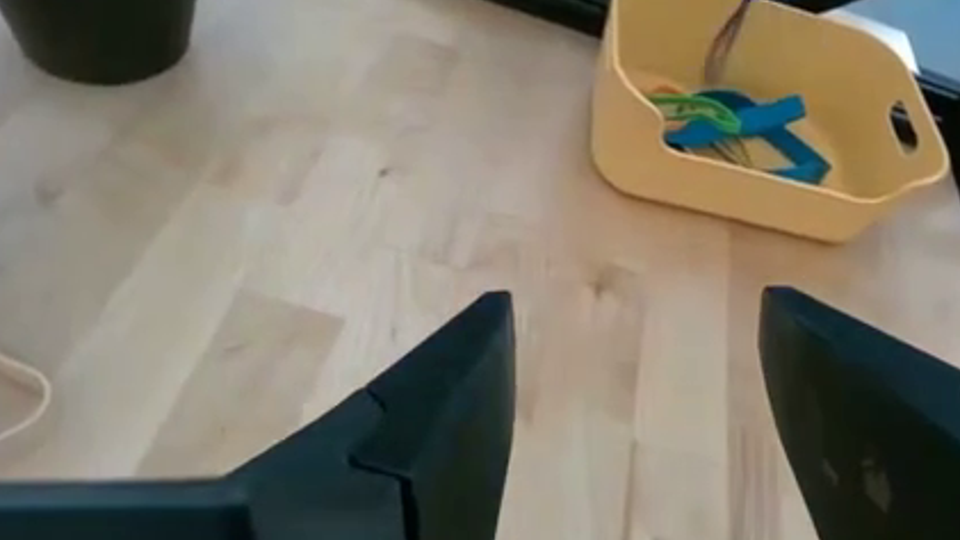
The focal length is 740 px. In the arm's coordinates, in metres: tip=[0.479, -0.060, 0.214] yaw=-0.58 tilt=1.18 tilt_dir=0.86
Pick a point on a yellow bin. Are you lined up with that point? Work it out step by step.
Yellow bin: at (803, 58)
Spot straight below the gripper: below the picture
Offset right in the picture ≈ 0.205 m
Offset up in the picture ≈ 0.360 m
Picture right, in the arm's axes = (cos(yaw), sin(yaw)) = (cos(-0.58), sin(-0.58)) = (0.836, -0.548)
Picture up, in the arm's axes = (-sin(yaw), cos(yaw)) = (0.548, 0.836)
Move = offset right × picture right + offset up × picture up = 0.205 × (0.836, -0.548) + 0.360 × (0.548, 0.836) = (0.369, 0.189) m
New position = tip + move = (0.479, -0.060) + (0.369, 0.189) = (0.848, 0.129) m
Length of the move = √(0.369² + 0.189²) = 0.415 m
Lined up (within 0.02 m)? 0.415 ≥ 0.02, so no
